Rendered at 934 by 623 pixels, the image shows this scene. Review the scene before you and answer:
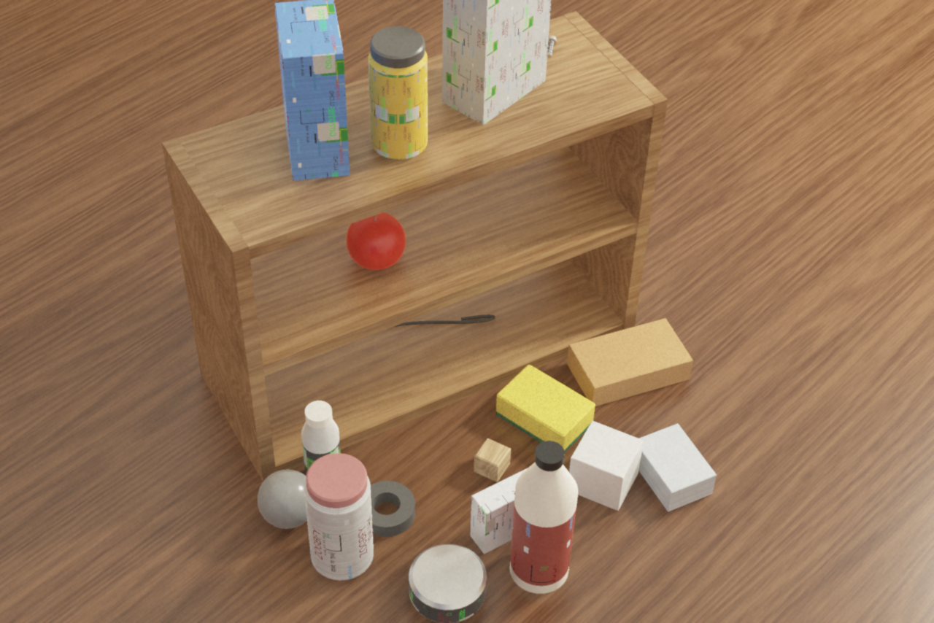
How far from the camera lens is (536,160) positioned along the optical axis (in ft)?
6.050

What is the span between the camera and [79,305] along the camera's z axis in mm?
1925

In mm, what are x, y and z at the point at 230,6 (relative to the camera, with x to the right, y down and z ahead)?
(-384, -496, 2398)

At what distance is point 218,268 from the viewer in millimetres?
1544

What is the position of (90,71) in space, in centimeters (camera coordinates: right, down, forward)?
(-58.1, -37.1, 227.3)

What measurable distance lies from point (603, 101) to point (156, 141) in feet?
2.617

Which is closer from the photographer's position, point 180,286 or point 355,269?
point 355,269

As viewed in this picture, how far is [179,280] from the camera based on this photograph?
1.960 m

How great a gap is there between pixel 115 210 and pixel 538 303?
61.2 centimetres

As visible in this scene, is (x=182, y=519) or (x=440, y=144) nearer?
(x=440, y=144)

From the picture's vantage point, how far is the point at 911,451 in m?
1.780

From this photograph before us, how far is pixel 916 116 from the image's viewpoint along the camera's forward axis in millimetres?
2232

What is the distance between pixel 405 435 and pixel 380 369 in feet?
0.321

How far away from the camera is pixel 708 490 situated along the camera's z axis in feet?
5.646

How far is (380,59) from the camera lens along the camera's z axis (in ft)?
4.834

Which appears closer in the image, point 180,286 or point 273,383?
point 273,383

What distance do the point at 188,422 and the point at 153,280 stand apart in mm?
255
